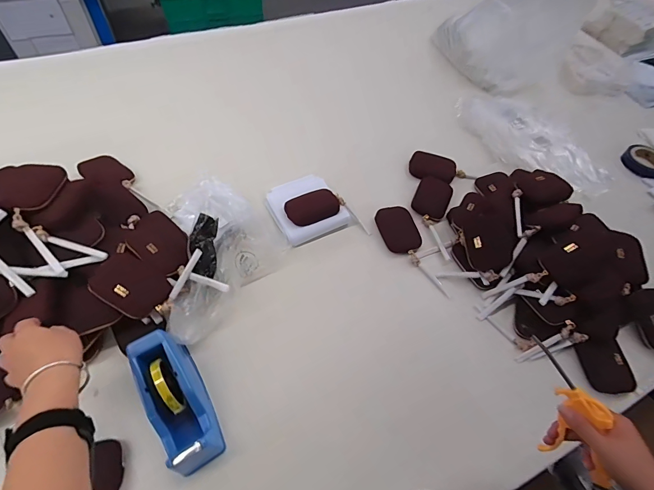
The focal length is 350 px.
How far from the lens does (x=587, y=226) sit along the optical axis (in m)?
0.76

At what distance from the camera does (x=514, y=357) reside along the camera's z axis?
668mm

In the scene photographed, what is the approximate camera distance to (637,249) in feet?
2.47

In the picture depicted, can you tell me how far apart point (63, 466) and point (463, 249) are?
72.2cm

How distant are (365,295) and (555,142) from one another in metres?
0.73

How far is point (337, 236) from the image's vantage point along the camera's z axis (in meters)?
0.81

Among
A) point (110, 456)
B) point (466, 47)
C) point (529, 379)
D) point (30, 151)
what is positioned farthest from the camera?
point (466, 47)

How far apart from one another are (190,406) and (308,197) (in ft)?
1.52

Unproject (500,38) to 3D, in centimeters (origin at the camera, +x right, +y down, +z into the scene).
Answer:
(51.2, -60.9, 102.6)

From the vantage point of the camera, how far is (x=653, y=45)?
1.44 metres

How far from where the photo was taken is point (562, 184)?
811mm

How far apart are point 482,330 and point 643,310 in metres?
0.33

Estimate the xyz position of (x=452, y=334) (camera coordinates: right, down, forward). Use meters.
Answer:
(0.252, 0.180, 0.700)

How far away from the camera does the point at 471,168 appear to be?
1.07m

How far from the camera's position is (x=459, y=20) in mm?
1154

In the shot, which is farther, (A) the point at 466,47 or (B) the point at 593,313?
(A) the point at 466,47

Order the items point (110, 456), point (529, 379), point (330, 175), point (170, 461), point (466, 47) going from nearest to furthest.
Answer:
point (170, 461) → point (110, 456) → point (529, 379) → point (330, 175) → point (466, 47)

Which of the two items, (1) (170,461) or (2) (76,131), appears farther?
(2) (76,131)

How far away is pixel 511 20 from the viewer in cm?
100.0

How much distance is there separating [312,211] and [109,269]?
1.316 ft

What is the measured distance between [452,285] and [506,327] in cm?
12.8

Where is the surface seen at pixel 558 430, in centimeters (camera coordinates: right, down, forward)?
(32.5, 26.0, 48.7)

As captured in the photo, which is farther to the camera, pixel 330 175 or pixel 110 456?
pixel 330 175
